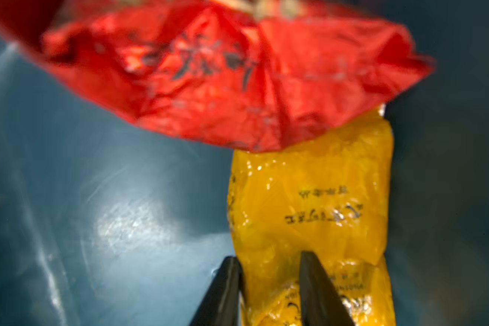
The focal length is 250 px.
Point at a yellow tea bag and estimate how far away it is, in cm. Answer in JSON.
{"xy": [312, 201], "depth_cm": 8.5}
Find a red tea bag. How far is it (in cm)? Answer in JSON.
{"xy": [214, 54], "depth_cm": 6.2}
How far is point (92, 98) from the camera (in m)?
0.060
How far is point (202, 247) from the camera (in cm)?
11.2
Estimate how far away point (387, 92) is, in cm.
6.7
